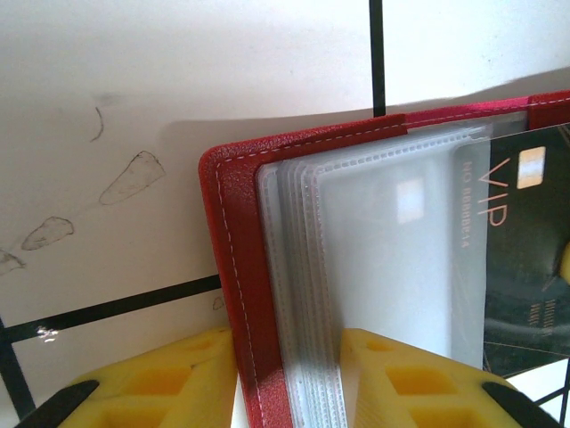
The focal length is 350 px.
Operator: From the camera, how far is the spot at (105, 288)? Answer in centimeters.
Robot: approx. 8.2 centimeters
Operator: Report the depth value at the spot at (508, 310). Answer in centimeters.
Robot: approx. 11.3 centimeters
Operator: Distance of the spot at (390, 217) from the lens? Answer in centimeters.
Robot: approx. 8.8 centimeters
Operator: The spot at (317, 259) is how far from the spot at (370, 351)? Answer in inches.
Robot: approx. 0.9 inches
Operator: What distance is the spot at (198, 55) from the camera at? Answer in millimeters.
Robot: approx. 77 millimeters
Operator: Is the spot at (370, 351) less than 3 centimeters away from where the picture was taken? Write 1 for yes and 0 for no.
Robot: 0
